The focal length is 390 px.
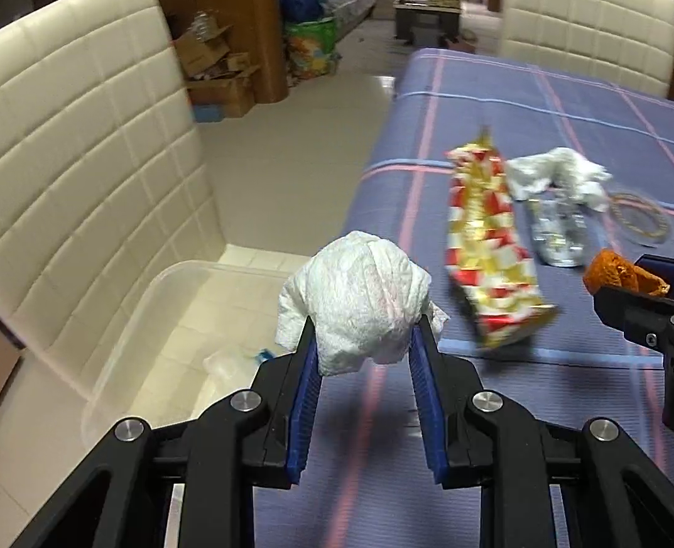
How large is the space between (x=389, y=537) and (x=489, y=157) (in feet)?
0.843

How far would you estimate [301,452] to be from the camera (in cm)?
7.6

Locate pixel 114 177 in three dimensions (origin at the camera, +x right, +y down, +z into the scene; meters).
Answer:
(-0.280, -0.112, 0.415)

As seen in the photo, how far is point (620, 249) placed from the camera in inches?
9.11

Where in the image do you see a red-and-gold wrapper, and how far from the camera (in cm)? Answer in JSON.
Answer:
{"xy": [485, 237], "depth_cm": 22.7}

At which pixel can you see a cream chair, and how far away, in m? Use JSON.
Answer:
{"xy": [54, 161], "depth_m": 0.328}

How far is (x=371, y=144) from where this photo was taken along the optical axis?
1.802 meters

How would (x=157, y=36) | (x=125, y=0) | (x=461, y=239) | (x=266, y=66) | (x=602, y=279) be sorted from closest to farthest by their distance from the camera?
(x=602, y=279), (x=461, y=239), (x=125, y=0), (x=157, y=36), (x=266, y=66)

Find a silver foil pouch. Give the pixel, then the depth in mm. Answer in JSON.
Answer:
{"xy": [554, 230], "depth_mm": 233}

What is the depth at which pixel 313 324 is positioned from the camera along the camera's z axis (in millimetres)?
116

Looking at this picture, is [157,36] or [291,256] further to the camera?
[291,256]

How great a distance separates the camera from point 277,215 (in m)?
1.483

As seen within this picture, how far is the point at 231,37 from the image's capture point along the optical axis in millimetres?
1909

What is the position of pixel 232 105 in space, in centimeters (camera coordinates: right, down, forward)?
(-62.5, -95.8, 204.6)

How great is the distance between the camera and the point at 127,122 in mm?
412

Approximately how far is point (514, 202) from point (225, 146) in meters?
1.850

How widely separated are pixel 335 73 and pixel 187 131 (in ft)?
7.683

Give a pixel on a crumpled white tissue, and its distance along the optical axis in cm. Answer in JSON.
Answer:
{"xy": [359, 303], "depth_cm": 11.3}

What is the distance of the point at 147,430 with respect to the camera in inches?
2.79

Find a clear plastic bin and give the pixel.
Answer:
(161,337)

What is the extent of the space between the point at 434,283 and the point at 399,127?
20.4 cm

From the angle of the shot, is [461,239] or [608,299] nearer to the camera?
[608,299]

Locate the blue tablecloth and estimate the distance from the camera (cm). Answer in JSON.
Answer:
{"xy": [588, 136], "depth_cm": 34.4}
